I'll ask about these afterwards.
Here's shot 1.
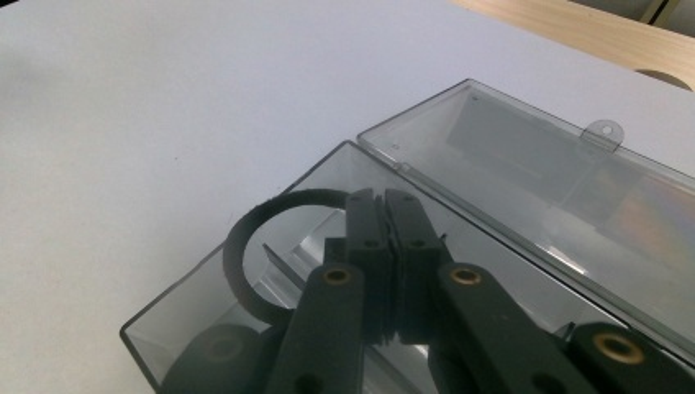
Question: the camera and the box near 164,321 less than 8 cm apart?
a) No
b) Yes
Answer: a

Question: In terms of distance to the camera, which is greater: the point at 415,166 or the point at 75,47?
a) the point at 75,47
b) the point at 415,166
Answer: a

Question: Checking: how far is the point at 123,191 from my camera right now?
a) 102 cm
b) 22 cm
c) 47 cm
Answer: b

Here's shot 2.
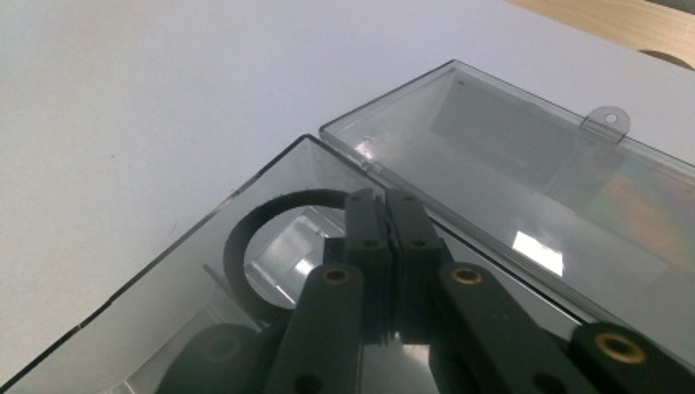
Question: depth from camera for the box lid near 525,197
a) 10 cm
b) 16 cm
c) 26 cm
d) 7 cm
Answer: b

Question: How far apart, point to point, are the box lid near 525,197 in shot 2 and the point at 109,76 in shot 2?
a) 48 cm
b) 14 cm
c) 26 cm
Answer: c

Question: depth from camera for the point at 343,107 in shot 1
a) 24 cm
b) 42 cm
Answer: a

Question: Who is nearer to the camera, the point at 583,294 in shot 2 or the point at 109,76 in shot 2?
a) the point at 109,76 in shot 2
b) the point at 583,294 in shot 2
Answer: b

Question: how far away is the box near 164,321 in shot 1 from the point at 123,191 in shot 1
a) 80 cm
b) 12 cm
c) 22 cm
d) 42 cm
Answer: b

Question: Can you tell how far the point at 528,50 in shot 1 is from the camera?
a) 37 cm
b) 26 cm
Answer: b

